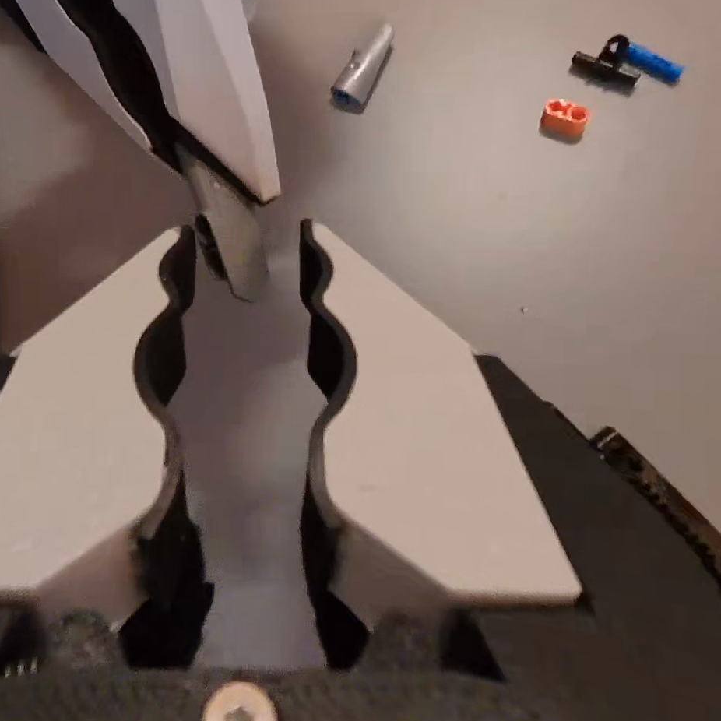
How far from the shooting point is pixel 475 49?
25.2cm

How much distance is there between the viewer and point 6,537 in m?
0.06

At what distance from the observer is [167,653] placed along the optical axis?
0.676 ft

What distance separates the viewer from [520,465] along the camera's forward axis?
3.28 inches

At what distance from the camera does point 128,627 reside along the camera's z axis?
20.7 cm

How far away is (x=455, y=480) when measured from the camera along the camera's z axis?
0.08m

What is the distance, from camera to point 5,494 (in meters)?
0.07

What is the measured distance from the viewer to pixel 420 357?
0.10 m
